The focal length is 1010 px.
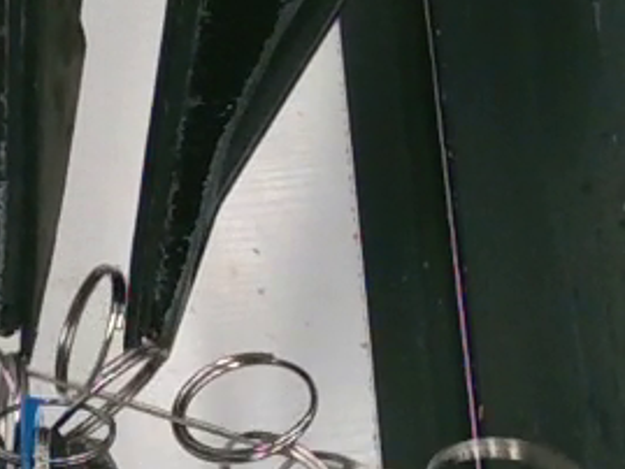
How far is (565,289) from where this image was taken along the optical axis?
421 mm

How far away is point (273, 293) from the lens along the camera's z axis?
0.424 meters

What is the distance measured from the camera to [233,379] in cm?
41.5

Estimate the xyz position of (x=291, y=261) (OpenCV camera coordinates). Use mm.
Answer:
(-10, 11, 427)

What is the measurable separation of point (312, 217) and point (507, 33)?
10.7cm

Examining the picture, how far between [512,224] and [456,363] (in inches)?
2.33

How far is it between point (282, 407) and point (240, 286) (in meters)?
0.053

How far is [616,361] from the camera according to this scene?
41.3 cm

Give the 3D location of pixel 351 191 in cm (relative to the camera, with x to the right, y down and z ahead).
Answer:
(1.4, -1.7, 43.5)

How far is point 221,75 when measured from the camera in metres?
0.134

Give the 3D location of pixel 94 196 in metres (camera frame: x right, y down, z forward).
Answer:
(-0.095, -0.017, 0.437)

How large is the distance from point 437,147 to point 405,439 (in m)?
0.120

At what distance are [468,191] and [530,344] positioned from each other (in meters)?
0.066

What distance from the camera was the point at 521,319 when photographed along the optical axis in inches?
16.48

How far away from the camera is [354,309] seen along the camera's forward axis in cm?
42.1

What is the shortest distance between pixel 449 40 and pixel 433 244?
3.39 inches

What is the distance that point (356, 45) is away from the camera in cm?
45.3

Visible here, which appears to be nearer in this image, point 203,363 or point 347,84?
point 203,363

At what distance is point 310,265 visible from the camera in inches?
16.80
